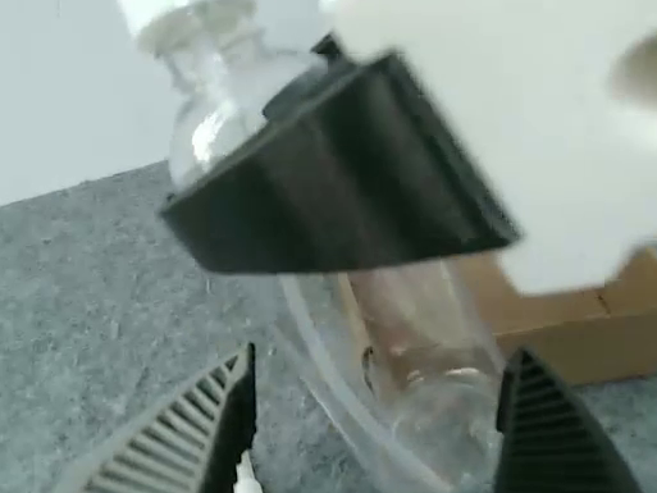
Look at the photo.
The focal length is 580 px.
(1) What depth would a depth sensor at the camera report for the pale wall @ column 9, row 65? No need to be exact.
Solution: around 415 mm
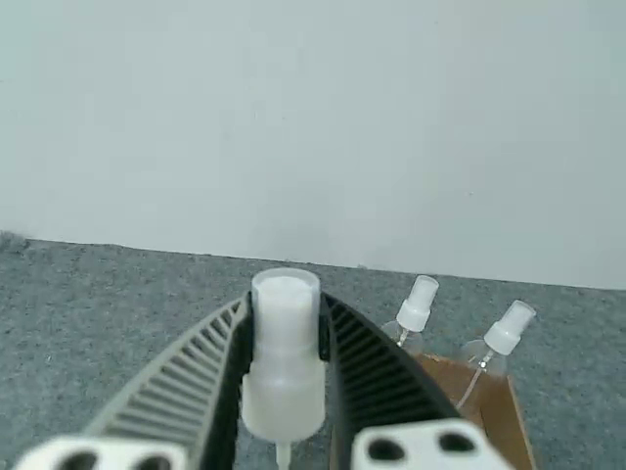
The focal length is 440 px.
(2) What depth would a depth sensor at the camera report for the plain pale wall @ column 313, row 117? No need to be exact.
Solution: around 471 mm
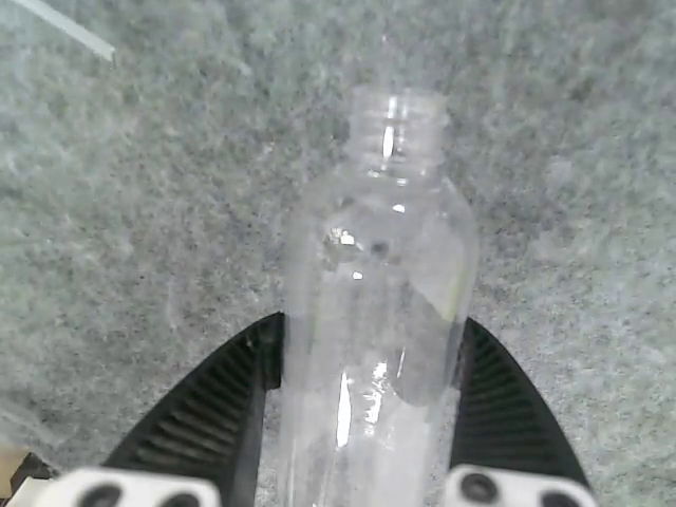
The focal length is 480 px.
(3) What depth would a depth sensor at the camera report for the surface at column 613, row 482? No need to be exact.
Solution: around 190 mm
